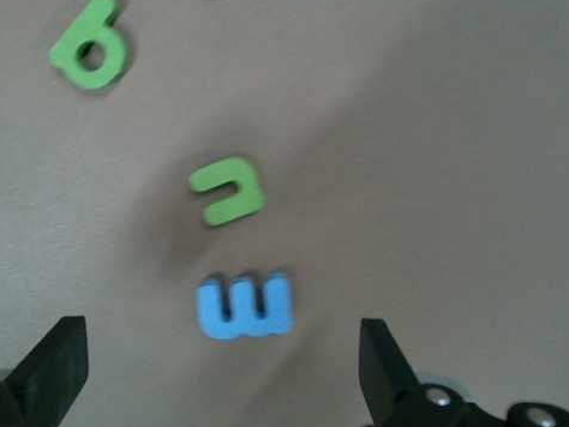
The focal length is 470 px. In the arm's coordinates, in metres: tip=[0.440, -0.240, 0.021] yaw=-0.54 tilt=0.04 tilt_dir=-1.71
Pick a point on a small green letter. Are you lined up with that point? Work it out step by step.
Small green letter: pixel (89, 29)
Going straight down, the gripper lands at: (225, 316)
Offset right in the image ~ -0.047 m
Offset up in the image ~ 0.113 m
Image right, in the arm's axes = (cos(yaw), sin(yaw)) = (cos(-0.54), sin(-0.54)) = (0.858, -0.514)
Image up, in the arm's axes = (-sin(yaw), cos(yaw)) = (0.514, 0.858)
Move = offset right * image right + offset up * image up = -0.047 * (0.858, -0.514) + 0.113 * (0.514, 0.858) = (0.018, 0.121) m
Goal = tip + move = (0.440, -0.240) + (0.018, 0.121) = (0.458, -0.119) m
Distance to move = sqrt(0.018**2 + 0.121**2) = 0.122 m
Lined up (within 0.02 m)? 0.122 >= 0.02, so no
